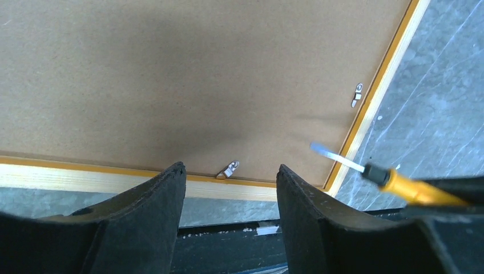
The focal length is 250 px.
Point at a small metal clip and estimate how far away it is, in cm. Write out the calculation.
Pixel: (226, 173)
Endpoints: (219, 179), (238, 162)
Apparent size = sqrt((238 - 219)**2 + (179 - 162)**2) = 25 px
True size ~ 2.1 cm
Depth = focal length * true size / apparent size = 250 * 2.1 / 25 = 21.0 cm
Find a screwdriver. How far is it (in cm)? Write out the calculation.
Pixel: (417, 192)
Endpoints: (382, 191), (392, 168)
Apparent size = sqrt((392 - 382)**2 + (191 - 168)**2) = 25 px
True size ~ 1.8 cm
Depth = focal length * true size / apparent size = 250 * 1.8 / 25 = 18.0 cm
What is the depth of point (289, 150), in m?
0.230
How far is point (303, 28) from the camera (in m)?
0.188
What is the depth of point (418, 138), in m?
0.342
